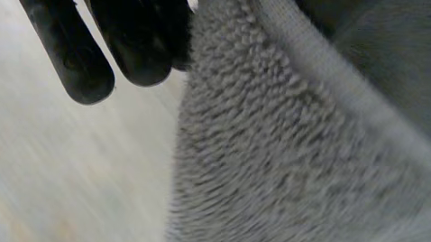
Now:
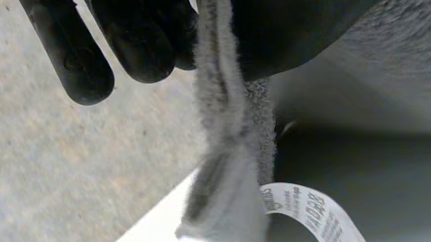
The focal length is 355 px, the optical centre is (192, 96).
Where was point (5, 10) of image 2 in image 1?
out of view
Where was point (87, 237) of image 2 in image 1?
out of view
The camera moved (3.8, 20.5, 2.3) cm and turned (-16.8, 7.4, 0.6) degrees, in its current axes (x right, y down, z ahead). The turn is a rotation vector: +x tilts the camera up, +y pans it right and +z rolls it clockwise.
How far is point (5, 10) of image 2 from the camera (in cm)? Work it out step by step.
Match in image 1: out of view, so can't triangulate
Depth by eye ≈ 51.9 cm
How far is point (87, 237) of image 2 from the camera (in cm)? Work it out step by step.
Match in image 1: out of view, so can't triangulate
Depth by eye ≈ 53.9 cm
